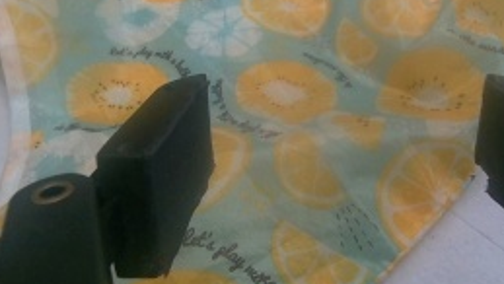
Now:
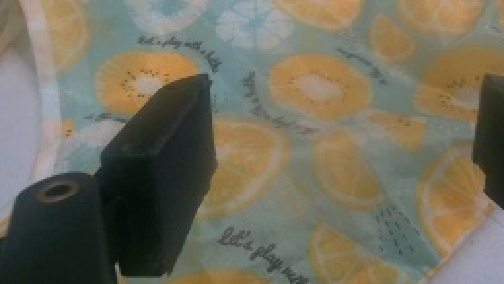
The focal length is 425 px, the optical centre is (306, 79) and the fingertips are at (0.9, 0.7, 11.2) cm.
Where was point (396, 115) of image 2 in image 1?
[356, 116]
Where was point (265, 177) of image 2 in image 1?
[227, 180]
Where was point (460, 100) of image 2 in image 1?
[420, 100]
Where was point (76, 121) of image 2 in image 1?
[46, 133]
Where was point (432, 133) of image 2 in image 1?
[390, 132]
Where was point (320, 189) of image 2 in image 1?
[281, 189]
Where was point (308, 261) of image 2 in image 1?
[270, 259]
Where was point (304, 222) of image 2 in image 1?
[265, 222]
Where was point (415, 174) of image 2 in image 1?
[374, 171]
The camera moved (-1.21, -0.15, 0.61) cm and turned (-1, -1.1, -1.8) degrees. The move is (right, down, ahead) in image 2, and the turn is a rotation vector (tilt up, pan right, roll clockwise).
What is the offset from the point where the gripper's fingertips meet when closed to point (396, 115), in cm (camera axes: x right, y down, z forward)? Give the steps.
Match in image 1: (356, 116)
Lens distortion: small
Without the rotation = (356, 116) rotated by (1, 1.1, 1.8) degrees = (363, 110)
Disparity in x = 363 - 396 = -33 px
Pixels from centre = 363 - 306 = 57 px
Depth = (focal length * move right - pixels from centre * move ahead) / disparity = (425 * (-1.21) - 57 * 0.61) / (-33) = (-514.25 - 34.77) / (-33) = -549.02 / (-33) = 16.6 cm
Right of the camera = (x - centre x) * depth / focal length = (396 - 306) * 16.6 / 425 = 3.5 cm
Down from the camera = (y - centre y) * depth / focal length = (115 - 79) * 16.6 / 425 = 1.4 cm
Offset = (right, down, depth) - fingertips = (3.5, 1.4, 16.6) - (0.9, 0.7, 11.2) = (2.6, 0.7, 5.4) cm
Between the fingers? no
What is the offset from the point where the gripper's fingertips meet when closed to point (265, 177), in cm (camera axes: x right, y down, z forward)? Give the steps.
Match in image 1: (227, 180)
Lens distortion: small
Without the rotation = (227, 180) rotated by (1, 1.1, 1.8) degrees = (233, 169)
Disparity in x = 233 - 265 = -32 px
Pixels from centre = 233 - 306 = -73 px
Depth = (focal length * move right - pixels from centre * move ahead) / disparity = (425 * (-1.21) - (-73) * 0.61) / (-32) = (-514.25 - (-44.53)) / (-32) = -469.72 / (-32) = 14.7 cm
Right of the camera = (x - centre x) * depth / focal length = (265 - 306) * 14.7 / 425 = -1.4 cm
Down from the camera = (y - centre y) * depth / focal length = (177 - 79) * 14.7 / 425 = 3.4 cm
Offset = (right, down, depth) - fingertips = (-1.4, 3.4, 14.7) - (0.9, 0.7, 11.2) = (-2.3, 2.7, 3.5) cm
Between the fingers? no
